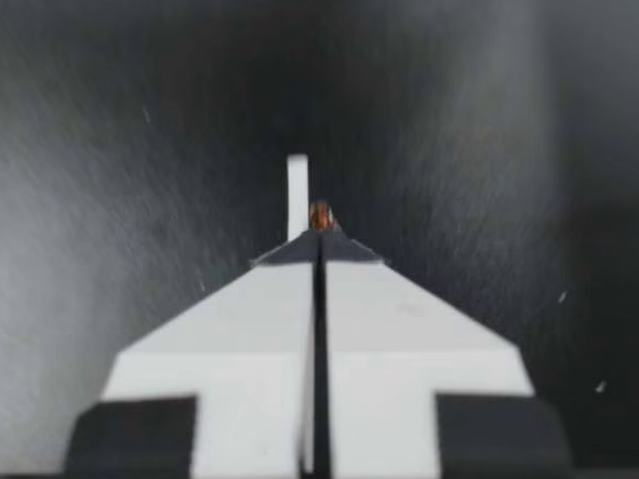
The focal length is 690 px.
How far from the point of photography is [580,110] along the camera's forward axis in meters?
0.352

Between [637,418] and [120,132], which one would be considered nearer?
[637,418]

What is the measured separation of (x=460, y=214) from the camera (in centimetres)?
32.6

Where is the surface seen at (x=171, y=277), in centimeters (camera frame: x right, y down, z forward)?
(-6.6, 1.7, 30.9)

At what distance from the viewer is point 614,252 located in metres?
0.320

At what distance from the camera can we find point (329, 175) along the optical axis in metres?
0.331

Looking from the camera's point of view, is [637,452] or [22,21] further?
[22,21]

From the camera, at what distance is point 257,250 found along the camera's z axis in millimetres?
312

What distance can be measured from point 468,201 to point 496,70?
79 mm

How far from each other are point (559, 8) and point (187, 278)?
246mm

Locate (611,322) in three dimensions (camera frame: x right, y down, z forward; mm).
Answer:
(130, 37, 308)

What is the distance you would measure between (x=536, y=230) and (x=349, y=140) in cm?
9.9

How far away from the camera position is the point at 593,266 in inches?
12.50

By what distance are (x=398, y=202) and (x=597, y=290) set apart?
0.323 feet

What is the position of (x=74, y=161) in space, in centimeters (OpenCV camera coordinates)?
(-11.9, -3.8, 33.4)

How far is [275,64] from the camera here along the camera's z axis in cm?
35.6

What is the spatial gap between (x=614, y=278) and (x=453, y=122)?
107mm

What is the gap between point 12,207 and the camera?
0.325 meters

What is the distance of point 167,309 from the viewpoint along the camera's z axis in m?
0.302

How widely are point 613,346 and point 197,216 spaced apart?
0.196 m
